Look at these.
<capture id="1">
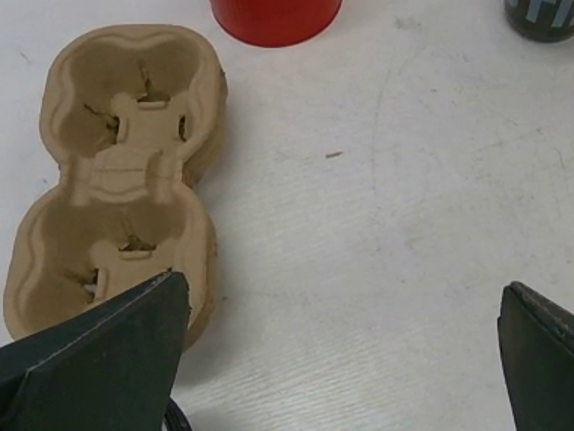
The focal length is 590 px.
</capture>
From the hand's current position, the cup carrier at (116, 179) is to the left.
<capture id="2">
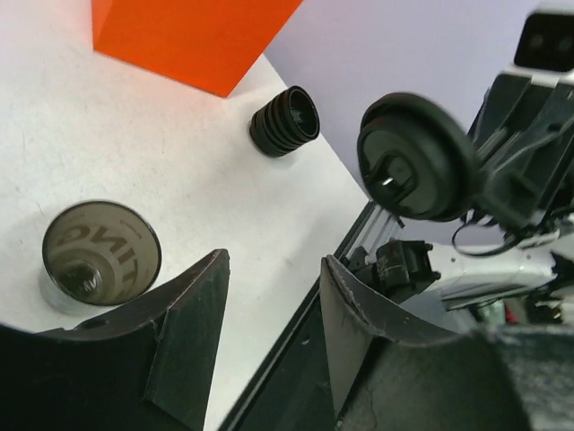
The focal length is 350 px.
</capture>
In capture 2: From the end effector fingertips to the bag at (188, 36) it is 43.8 cm.
